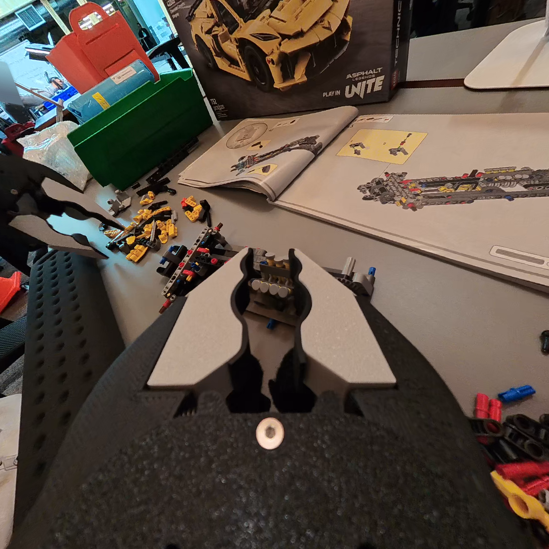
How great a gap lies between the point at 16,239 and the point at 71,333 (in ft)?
0.450

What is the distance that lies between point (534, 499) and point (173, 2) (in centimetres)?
68.2

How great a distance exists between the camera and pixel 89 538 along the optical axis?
0.122 feet

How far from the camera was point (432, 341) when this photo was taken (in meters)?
0.147

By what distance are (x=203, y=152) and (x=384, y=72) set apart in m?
0.332

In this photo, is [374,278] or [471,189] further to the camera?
[471,189]

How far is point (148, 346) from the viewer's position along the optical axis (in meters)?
0.074

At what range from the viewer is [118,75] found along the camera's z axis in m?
0.961

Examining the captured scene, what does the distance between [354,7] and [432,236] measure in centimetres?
30.3

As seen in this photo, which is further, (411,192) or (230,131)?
(230,131)

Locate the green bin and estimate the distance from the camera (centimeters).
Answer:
(142, 124), 45.7 centimeters

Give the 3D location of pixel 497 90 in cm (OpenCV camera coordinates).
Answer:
(25.5, -21.0, 26.3)

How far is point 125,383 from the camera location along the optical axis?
0.208 ft

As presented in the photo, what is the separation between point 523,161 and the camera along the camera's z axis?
19.6 centimetres

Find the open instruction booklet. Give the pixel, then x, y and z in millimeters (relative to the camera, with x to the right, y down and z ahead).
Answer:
(297, 154), at (29, -151, 290)

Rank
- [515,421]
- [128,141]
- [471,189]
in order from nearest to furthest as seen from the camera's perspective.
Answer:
[515,421] → [471,189] → [128,141]

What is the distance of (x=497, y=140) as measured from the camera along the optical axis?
0.219 m

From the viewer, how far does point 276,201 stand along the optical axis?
11.15 inches

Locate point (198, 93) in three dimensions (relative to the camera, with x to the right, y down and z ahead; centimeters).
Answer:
(-16.2, -38.5, 49.1)
